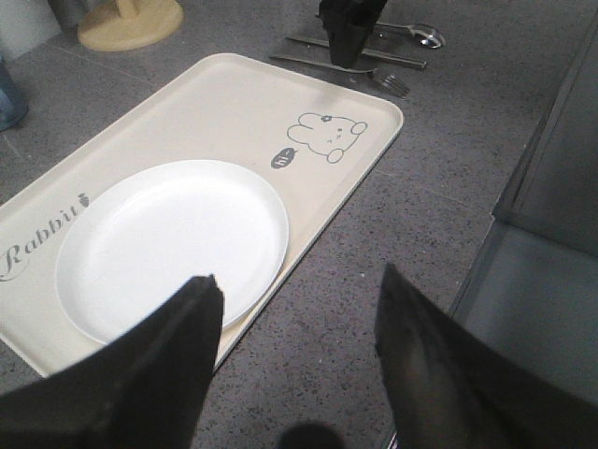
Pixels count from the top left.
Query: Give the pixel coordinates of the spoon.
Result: (431,37)
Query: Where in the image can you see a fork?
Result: (390,83)
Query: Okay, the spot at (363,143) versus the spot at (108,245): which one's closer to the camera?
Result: The spot at (108,245).
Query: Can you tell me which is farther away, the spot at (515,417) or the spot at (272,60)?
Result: The spot at (272,60).
